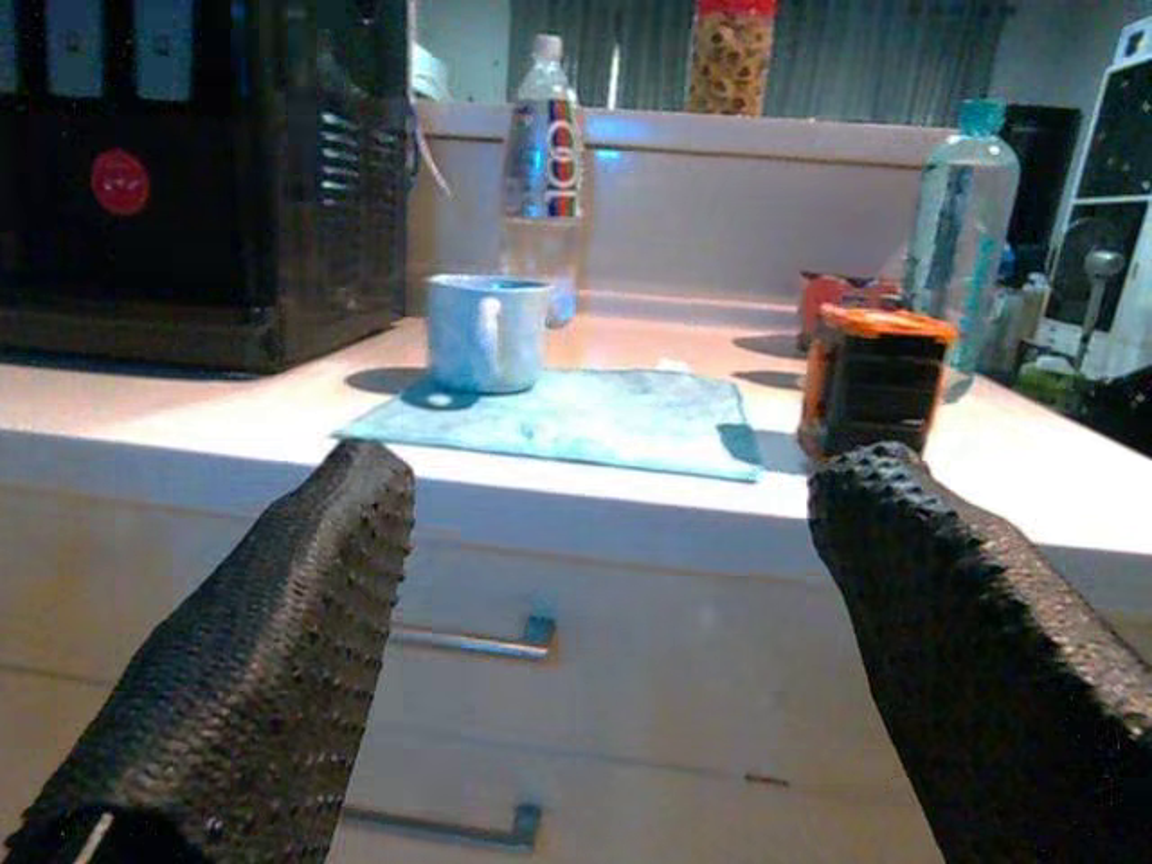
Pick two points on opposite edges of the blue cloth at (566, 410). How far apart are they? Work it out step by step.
Actual size ≈ 21.8 cm
Edge pixels: (403, 393), (750, 431)
Size in the image = √((750 − 403)² + (431 − 393)²) = 349 px
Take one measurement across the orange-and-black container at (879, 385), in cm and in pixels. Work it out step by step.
Actual size ≈ 6.5 cm
Edge pixels: (807, 377), (938, 392)
Size in the image = √((938 − 807)² + (392 − 377)²) = 132 px
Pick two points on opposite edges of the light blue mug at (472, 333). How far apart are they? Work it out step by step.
Actual size ≈ 7.6 cm
Edge pixels: (428, 331), (543, 337)
Size in the image = √((543 − 428)² + (337 − 331)²) = 115 px
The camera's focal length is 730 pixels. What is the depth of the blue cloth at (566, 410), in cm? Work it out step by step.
Depth = focal length × actual size / size in the image = 730 × 21.8 / 349 = 45.6 cm
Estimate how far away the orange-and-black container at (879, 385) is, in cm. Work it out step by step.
Depth = focal length × actual size / size in the image = 730 × 6.5 / 132 = 35.9 cm
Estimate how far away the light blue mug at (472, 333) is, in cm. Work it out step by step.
Depth = focal length × actual size / size in the image = 730 × 7.6 / 115 = 48.2 cm
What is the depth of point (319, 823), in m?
0.07
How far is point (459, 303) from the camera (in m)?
0.46
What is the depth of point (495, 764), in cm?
37.1
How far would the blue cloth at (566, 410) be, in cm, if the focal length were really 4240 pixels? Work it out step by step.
Depth = focal length × actual size / size in the image = 4240 × 21.8 / 349 = 264.8 cm
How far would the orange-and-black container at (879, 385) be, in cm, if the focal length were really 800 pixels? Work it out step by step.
Depth = focal length × actual size / size in the image = 800 × 6.5 / 132 = 39.4 cm
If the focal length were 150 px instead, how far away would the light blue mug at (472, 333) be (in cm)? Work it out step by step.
Depth = focal length × actual size / size in the image = 150 × 7.6 / 115 = 9.9 cm
